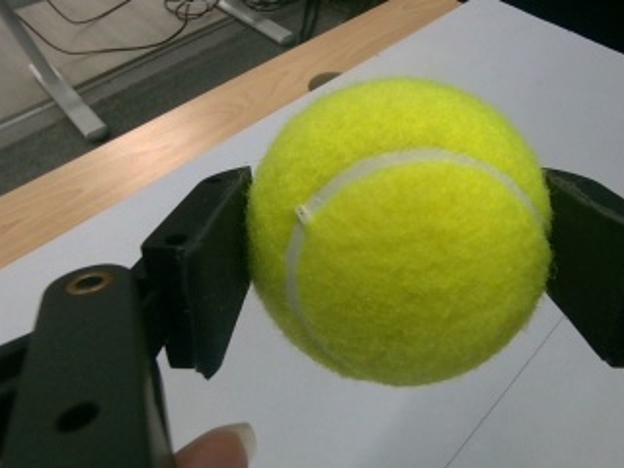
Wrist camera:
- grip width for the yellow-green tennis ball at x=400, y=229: 3 inches
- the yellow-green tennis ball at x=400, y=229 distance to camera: 3 inches
